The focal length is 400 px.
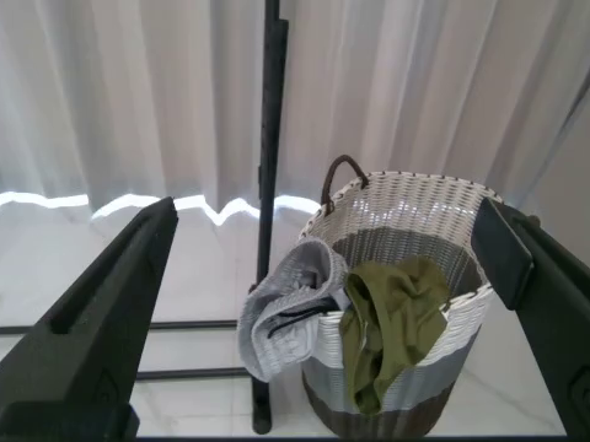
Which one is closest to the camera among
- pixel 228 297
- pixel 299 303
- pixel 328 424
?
pixel 299 303

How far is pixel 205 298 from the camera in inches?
44.15

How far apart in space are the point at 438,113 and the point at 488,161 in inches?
12.10

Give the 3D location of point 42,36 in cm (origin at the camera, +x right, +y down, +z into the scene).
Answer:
(-71.6, -52.5, 112.5)

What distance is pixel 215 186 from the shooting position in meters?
1.41

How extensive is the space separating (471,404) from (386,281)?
628 mm

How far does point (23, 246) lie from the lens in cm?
121.8

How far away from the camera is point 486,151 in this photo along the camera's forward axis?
1.47 m

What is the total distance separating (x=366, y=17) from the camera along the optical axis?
3.851ft

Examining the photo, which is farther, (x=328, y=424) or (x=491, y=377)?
(x=491, y=377)

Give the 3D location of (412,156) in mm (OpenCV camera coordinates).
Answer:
(427, -234, 1452)

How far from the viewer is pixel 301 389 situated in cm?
90.3

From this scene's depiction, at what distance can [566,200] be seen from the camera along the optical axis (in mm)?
1189

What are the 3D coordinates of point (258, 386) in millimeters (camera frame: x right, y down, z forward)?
(-79, 363, 876)

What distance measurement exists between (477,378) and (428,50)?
3.133 feet

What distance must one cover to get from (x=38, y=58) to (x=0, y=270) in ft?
2.05

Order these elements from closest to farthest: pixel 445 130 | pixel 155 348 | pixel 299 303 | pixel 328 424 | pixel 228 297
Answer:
pixel 299 303 < pixel 328 424 < pixel 155 348 < pixel 228 297 < pixel 445 130

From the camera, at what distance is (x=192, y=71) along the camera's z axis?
121.6 cm

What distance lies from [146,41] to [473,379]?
1.26m

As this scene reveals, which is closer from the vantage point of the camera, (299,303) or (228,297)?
(299,303)

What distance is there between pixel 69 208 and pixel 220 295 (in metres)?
0.68

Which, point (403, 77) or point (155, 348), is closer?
point (155, 348)

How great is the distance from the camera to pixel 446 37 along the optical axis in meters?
1.23
